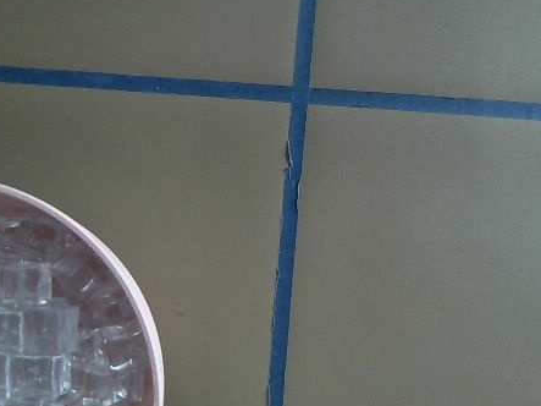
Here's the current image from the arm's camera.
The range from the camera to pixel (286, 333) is 34.6 centimeters.
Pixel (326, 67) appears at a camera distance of 35.1 centimeters.
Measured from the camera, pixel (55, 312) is 29.4 centimeters away.
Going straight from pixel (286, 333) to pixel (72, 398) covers 12.7 centimeters.
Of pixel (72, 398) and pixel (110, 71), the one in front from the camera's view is pixel (72, 398).
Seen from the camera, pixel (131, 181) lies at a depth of 35.3 centimeters.
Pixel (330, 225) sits 34.7 centimeters from the camera.
